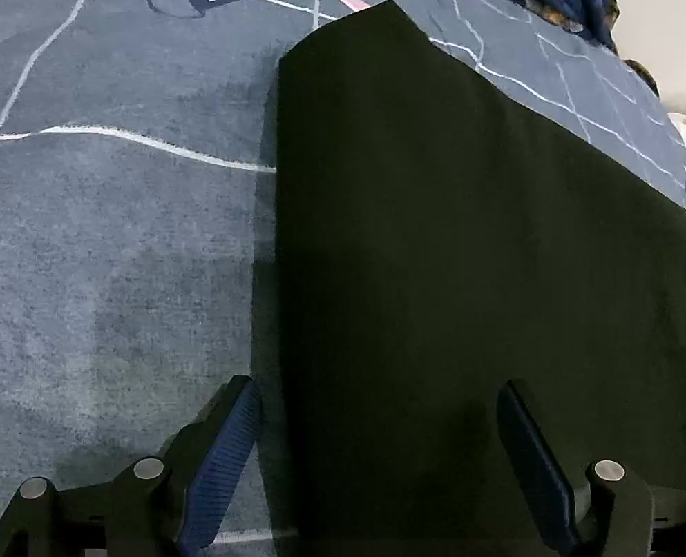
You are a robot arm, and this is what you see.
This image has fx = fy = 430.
> Give me the range from the camera to the blue-grey bedsheet at (50, 231). Answer in centimetres. Roughly is fine.
11
> Find the difference in distance from the camera, the point at (433, 101) versus the point at (62, 280). Answer in centimetres. Roughly is fine.
5
> Give the depth of the black pants at (479, 288) relative to the camera. Answer in centimetres. Roughly is fine.
13
> What is the direct line distance between the point at (626, 110) and the black pants at (479, 288), in centimetres? Roughly is fine.
46
